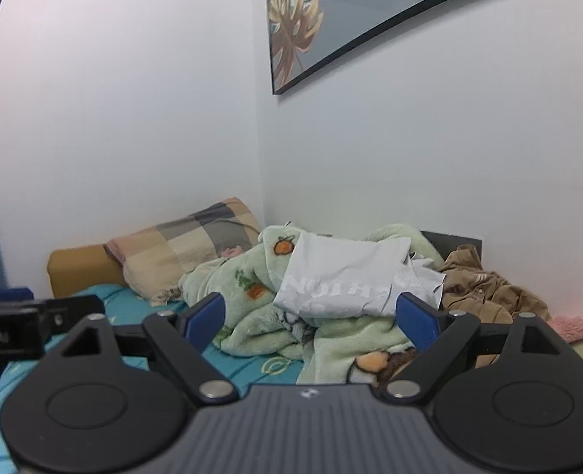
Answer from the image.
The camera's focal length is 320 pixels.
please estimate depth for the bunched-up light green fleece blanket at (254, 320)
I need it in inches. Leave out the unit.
27.3
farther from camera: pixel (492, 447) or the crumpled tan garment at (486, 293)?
crumpled tan garment at (486, 293)
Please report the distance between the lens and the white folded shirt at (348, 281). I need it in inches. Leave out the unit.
20.2
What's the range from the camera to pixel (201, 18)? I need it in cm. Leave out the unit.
138.9
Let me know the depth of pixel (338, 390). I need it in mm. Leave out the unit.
58
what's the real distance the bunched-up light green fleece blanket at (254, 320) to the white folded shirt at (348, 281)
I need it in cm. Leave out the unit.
27.8
